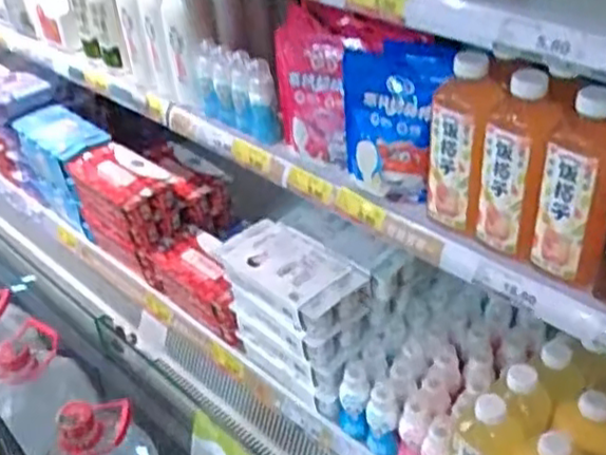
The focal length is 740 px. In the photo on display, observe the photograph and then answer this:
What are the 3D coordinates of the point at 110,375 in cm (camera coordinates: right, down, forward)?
(-40.8, 31.3, 155.7)

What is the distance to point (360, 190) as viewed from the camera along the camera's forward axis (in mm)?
1118

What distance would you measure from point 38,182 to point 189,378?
736mm

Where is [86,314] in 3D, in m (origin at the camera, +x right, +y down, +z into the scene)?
(-0.503, 0.201, 1.704)

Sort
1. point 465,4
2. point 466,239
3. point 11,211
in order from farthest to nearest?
point 11,211 > point 466,239 > point 465,4

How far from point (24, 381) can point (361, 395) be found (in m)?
0.729

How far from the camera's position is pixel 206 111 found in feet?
4.752

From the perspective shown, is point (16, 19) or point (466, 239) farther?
point (16, 19)

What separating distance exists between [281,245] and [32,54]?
1.093 meters

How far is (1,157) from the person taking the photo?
2.064 metres

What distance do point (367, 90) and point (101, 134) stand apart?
935 millimetres

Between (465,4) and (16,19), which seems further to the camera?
(16,19)

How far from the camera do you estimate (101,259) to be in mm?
1724

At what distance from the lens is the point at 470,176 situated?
95.3 centimetres

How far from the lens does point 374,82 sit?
1.073m

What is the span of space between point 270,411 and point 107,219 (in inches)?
22.49

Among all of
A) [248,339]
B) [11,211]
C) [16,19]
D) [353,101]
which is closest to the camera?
[353,101]

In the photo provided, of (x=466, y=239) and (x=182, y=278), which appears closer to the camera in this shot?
(x=466, y=239)

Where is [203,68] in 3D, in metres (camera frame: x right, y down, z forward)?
(-0.188, -0.301, 1.389)

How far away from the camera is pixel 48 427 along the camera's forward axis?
149.8 cm

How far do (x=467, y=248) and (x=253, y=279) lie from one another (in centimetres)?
41.3

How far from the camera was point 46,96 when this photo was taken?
1971 mm

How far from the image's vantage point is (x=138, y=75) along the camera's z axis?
1508 mm
